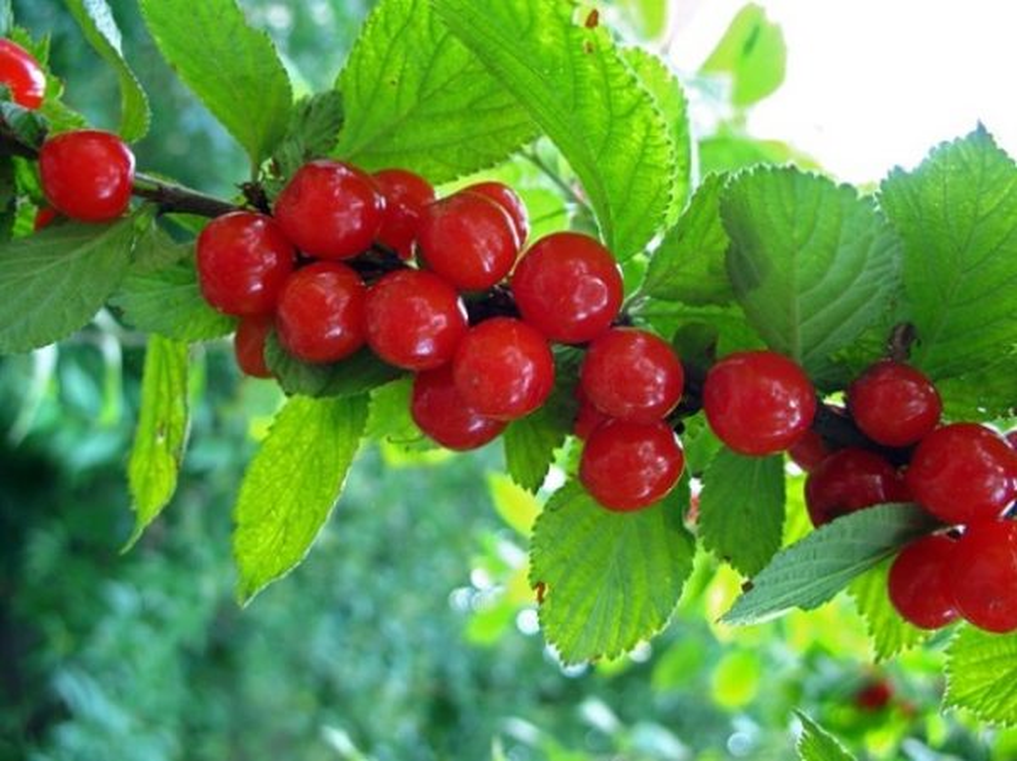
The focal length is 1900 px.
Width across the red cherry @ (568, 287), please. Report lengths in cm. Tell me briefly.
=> The red cherry @ (568, 287) measures 1.3 cm across.
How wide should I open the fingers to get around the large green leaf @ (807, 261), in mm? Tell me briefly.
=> The large green leaf @ (807, 261) has a width of 19 mm.
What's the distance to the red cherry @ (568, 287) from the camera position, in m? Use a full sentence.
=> The red cherry @ (568, 287) lies at roughly 0.226 m from the camera.
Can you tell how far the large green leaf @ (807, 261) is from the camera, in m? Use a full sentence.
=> From the lens, the large green leaf @ (807, 261) is about 0.219 m away.
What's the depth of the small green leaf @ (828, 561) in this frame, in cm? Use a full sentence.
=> The camera sees the small green leaf @ (828, 561) at a depth of 22.6 cm.
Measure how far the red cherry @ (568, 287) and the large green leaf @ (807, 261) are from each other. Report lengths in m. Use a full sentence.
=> The direct distance between the red cherry @ (568, 287) and the large green leaf @ (807, 261) works out to 0.028 m.
